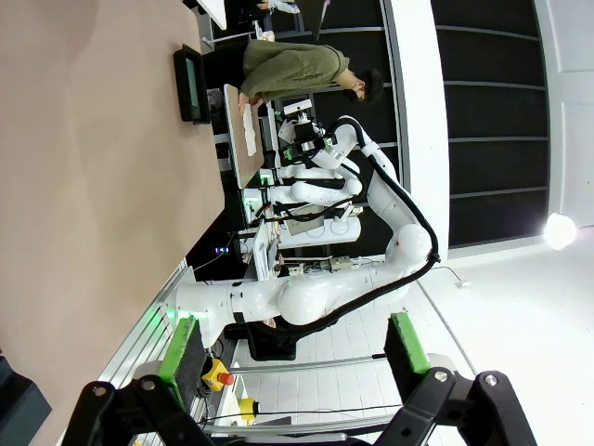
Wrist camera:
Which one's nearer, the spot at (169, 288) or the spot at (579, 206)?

spot at (169, 288)

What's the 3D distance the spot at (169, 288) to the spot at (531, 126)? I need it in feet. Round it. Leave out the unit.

20

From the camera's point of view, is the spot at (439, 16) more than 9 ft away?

yes

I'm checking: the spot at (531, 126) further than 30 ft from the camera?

no

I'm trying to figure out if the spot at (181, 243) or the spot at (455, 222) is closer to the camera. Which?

spot at (181, 243)

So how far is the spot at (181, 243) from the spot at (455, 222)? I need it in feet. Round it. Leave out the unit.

17

